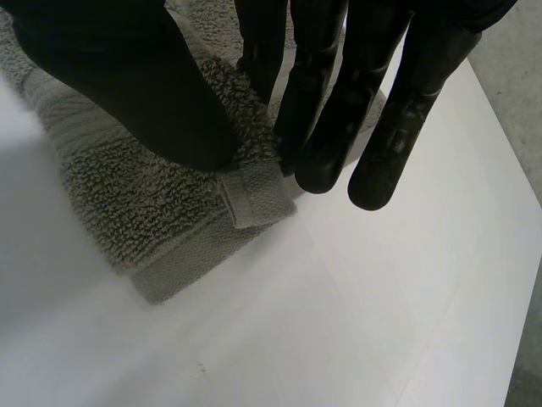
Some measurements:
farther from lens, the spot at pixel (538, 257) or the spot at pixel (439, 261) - The spot at pixel (538, 257)
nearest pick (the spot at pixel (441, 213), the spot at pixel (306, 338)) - The spot at pixel (306, 338)
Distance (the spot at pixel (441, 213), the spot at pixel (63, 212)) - 33.7 centimetres
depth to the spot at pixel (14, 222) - 12.1 centimetres
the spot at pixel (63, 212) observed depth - 13.0 centimetres
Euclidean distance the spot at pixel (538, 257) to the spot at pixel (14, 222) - 66.8 centimetres
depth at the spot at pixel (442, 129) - 40.7 centimetres
